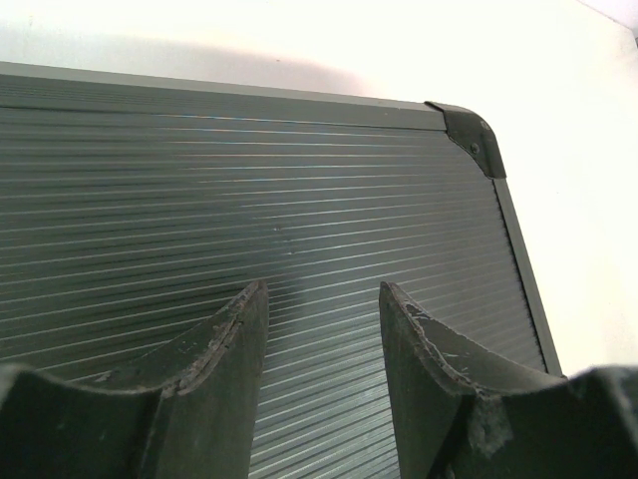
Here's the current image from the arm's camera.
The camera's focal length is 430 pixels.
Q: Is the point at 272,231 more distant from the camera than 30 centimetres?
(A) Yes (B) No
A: B
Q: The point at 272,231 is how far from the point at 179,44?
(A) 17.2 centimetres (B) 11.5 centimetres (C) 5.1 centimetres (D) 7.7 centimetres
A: A
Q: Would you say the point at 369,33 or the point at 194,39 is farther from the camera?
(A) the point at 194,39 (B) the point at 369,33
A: B
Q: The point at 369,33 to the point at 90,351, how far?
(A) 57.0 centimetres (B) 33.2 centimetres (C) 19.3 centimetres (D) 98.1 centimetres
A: B
